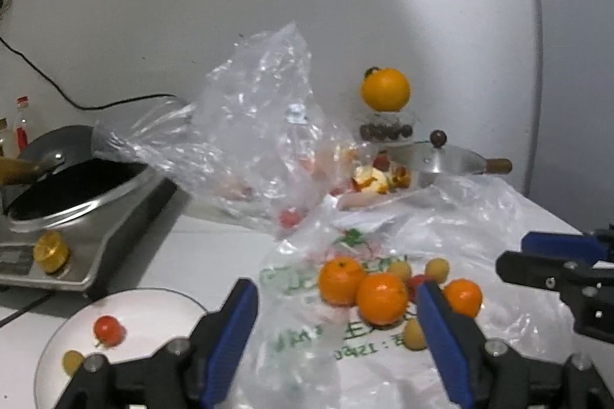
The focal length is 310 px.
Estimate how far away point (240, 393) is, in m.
0.18
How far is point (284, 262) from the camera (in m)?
0.31
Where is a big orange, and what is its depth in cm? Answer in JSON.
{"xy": [385, 90], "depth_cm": 55.5}
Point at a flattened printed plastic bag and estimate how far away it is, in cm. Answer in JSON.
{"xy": [336, 387], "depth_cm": 19.5}
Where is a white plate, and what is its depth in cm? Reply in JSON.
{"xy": [144, 301], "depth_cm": 23.8}
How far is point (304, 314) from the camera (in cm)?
26.5
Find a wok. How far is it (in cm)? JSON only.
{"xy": [71, 200], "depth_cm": 28.8}
